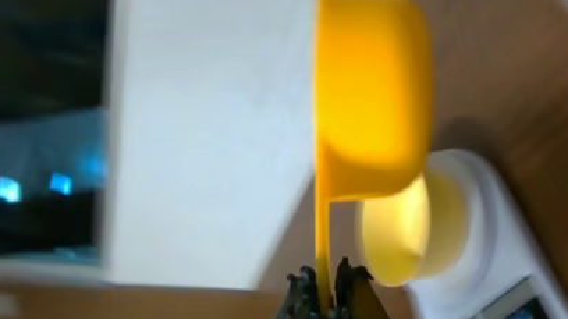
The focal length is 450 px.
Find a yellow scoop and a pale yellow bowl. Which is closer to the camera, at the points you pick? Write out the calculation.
Yellow scoop: pixel (371, 49), depth ≈ 9.8 cm
Pale yellow bowl: pixel (411, 222), depth ≈ 44.8 cm
Comparison: 9.8 < 44.8
Closer: yellow scoop
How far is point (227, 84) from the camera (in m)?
0.698
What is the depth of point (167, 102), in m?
0.712
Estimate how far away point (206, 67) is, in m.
0.674
